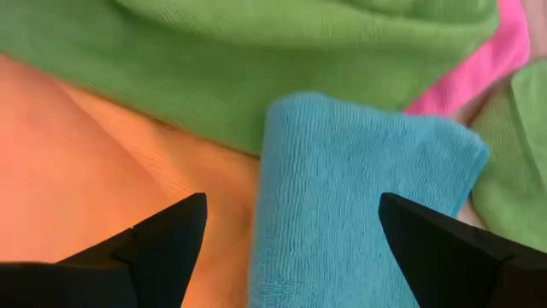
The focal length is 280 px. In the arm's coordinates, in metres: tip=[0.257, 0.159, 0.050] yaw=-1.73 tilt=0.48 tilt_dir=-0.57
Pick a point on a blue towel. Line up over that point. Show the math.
Blue towel: at (348, 152)
Where the gripper would land: (275, 196)
Error right in the picture ~ 0.044 m
Error up in the picture ~ 0.024 m
Picture right, in the arm's axes = (cos(yaw), sin(yaw)) = (cos(-1.73), sin(-1.73)) = (-0.159, -0.987)
Picture up, in the arm's axes = (-sin(yaw), cos(yaw)) = (0.987, -0.159)
Move = error right * picture right + error up * picture up = 0.044 * (-0.159, -0.987) + 0.024 * (0.987, -0.159) = (0.017, -0.047) m
Target = tip + move = (0.257, 0.159) + (0.017, -0.047) = (0.274, 0.112) m
Length of the move = sqrt(0.017**2 + (-0.047)**2) = 0.050 m
Already lined up (within 0.02 m)? 0.050 >= 0.02, so no
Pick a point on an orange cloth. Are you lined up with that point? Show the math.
Orange cloth: at (99, 166)
Where the gripper would land: (275, 196)
Error right in the picture ~ -0.092 m
Error up in the picture ~ 0.016 m
Picture right, in the arm's axes = (cos(yaw), sin(yaw)) = (cos(-1.73), sin(-1.73)) = (-0.159, -0.987)
Picture up, in the arm's axes = (-sin(yaw), cos(yaw)) = (0.987, -0.159)
Move = error right * picture right + error up * picture up = -0.092 * (-0.159, -0.987) + 0.016 * (0.987, -0.159) = (0.030, 0.088) m
Target = tip + move = (0.257, 0.159) + (0.030, 0.088) = (0.287, 0.247) m
Length of the move = sqrt(0.030**2 + 0.088**2) = 0.093 m
Lined up (within 0.02 m)? 0.093 >= 0.02, so no
